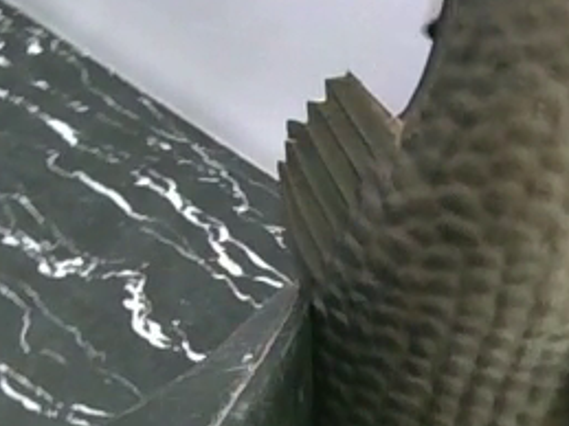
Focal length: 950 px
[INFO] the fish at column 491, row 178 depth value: 4.5 inches.
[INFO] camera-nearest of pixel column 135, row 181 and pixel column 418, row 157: Pixel column 418, row 157.
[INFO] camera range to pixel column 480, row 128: 4.5 inches.
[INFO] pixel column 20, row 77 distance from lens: 30.6 inches.
